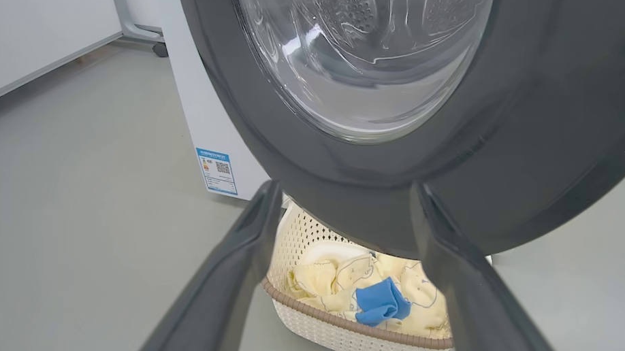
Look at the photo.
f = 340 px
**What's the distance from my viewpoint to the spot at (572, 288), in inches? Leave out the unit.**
21.7

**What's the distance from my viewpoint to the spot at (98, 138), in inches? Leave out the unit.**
34.2

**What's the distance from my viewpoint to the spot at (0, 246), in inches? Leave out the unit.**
25.3

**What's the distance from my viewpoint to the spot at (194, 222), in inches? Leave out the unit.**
26.5

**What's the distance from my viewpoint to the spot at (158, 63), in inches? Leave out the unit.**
46.7

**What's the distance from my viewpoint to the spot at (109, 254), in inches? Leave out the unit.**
24.7

